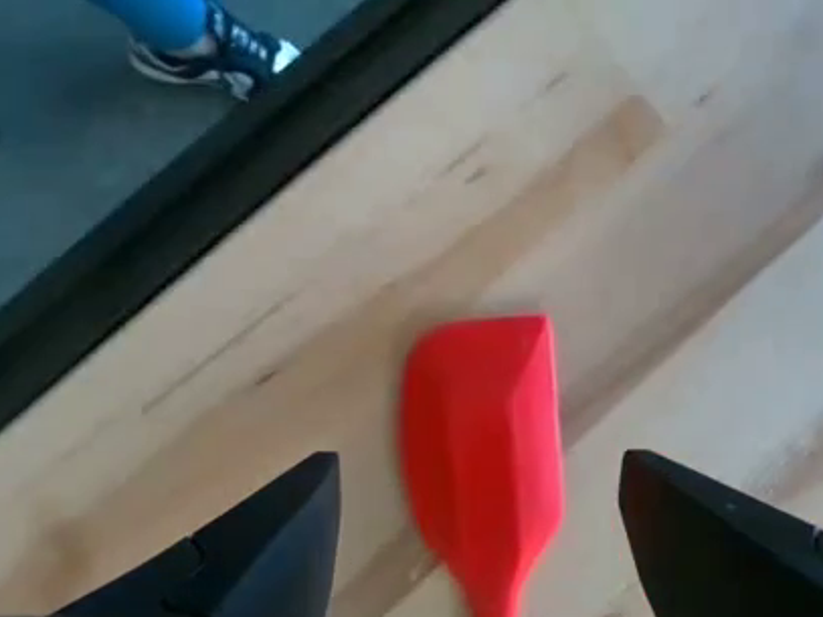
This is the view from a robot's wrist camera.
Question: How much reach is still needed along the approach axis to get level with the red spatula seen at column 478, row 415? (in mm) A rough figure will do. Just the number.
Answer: 47

